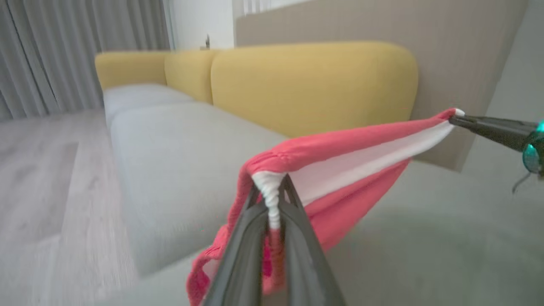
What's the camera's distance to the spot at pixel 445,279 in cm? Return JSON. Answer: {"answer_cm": 25.1}
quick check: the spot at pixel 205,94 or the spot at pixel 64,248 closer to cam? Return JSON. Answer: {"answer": "spot at pixel 64,248"}
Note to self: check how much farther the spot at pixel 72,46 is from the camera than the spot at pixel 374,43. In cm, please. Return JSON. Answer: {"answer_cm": 165.5}
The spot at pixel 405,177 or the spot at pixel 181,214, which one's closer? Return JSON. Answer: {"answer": "spot at pixel 181,214"}
